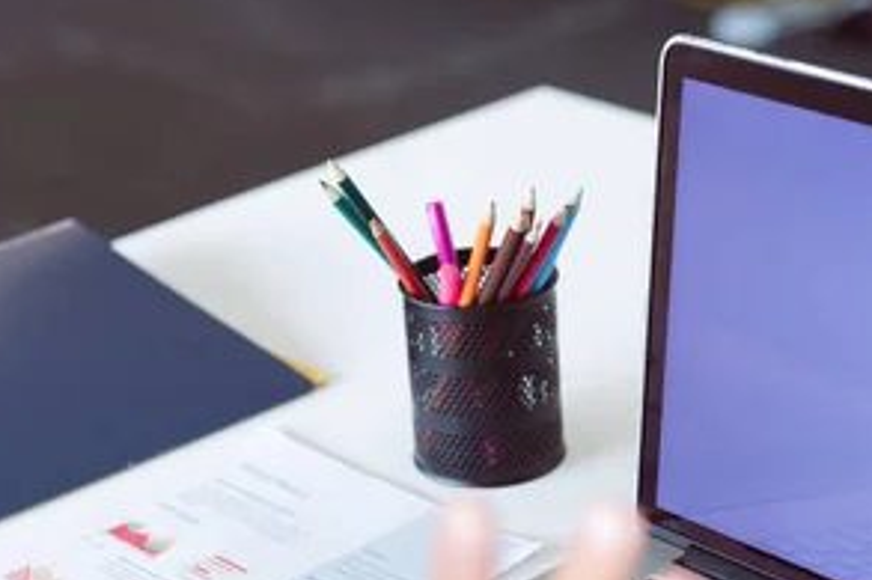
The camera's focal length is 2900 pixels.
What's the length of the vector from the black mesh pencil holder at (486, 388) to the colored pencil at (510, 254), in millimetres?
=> Approx. 58 mm
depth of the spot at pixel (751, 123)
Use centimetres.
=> Approx. 110.9 cm
